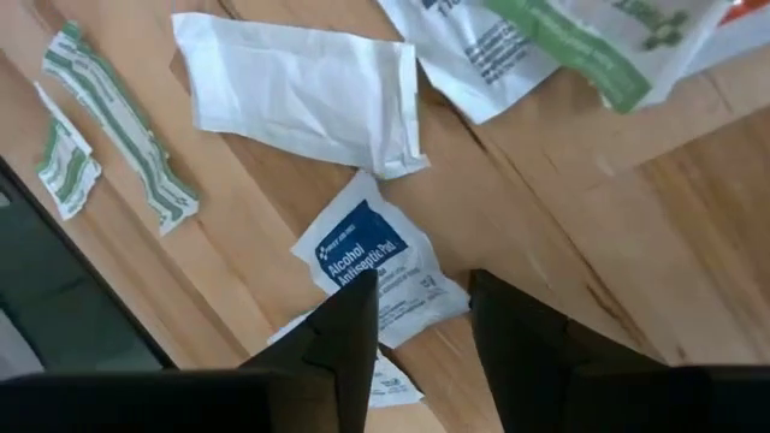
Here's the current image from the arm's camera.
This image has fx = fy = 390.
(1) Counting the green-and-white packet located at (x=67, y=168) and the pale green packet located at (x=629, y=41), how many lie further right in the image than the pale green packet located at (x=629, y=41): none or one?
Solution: None.
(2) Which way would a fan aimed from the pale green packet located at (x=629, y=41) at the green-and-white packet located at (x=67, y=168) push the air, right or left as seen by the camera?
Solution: Left.
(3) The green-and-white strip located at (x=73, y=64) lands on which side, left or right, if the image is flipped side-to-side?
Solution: Right.
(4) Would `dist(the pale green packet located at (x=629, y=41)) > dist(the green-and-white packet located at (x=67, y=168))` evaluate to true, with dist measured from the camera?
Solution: No.
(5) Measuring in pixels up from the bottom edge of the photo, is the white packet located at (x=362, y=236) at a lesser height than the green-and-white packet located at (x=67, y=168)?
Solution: Yes.
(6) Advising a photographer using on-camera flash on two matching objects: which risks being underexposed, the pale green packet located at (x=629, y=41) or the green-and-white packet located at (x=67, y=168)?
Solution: The green-and-white packet.
